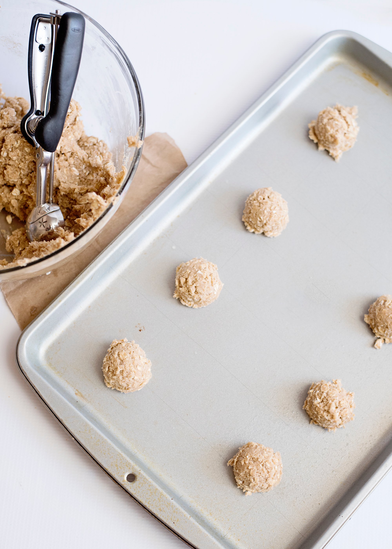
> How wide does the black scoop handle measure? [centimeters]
1.8 centimeters.
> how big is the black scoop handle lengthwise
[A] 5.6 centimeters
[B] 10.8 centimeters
B
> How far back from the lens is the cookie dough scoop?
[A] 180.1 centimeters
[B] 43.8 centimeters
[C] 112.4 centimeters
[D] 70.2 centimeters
B
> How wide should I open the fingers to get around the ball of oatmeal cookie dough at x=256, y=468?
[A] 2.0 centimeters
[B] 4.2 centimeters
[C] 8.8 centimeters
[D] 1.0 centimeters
B
